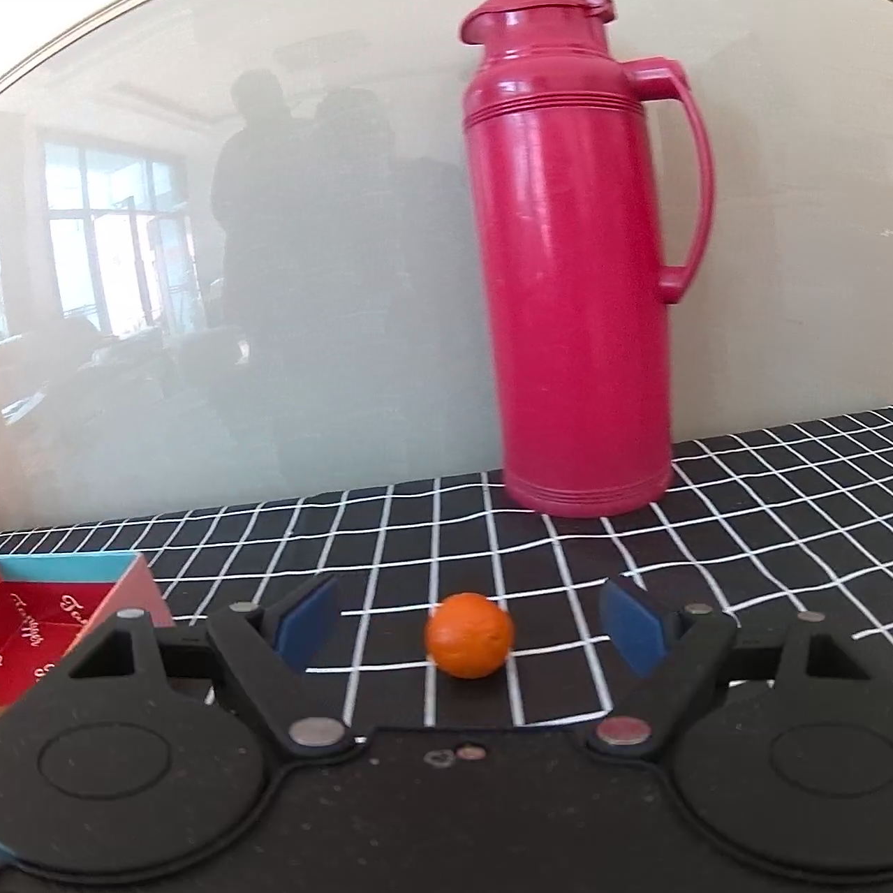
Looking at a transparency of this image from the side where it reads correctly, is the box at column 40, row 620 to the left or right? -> Left
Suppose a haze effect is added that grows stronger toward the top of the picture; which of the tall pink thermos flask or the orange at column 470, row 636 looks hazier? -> The tall pink thermos flask
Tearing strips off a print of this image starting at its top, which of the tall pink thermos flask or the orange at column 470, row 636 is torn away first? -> The tall pink thermos flask
